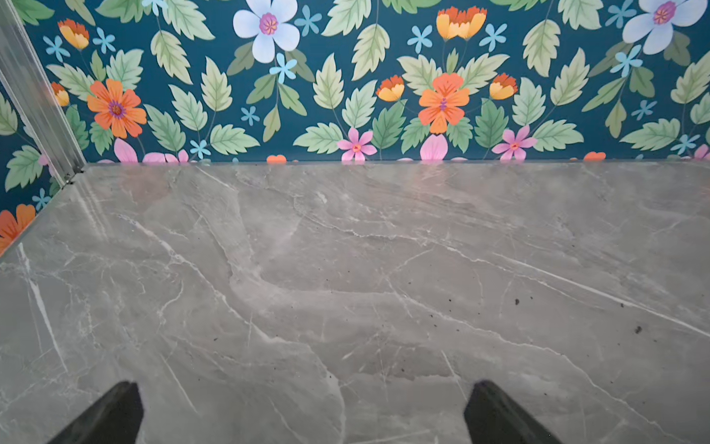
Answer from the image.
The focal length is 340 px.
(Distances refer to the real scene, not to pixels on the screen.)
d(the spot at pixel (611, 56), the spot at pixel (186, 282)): 607 mm
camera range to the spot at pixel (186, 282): 338 mm
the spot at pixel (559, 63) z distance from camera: 499 mm
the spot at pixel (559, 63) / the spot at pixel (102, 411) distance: 594 mm
